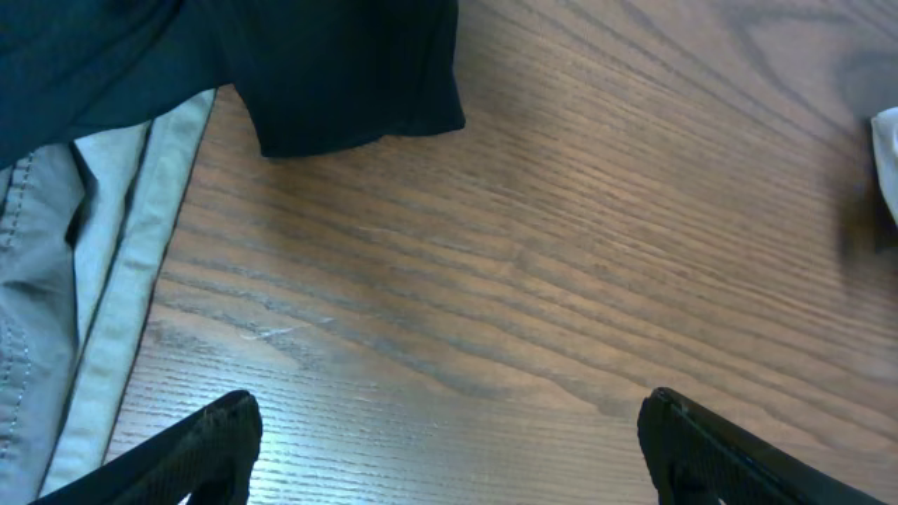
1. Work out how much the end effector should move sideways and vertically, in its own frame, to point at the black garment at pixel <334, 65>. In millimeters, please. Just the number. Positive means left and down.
47, -60
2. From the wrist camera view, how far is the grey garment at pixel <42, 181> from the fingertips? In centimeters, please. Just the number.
16.3
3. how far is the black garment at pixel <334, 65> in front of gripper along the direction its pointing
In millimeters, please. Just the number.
125
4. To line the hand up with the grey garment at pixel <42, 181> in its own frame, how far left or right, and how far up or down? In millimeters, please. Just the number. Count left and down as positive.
140, -26
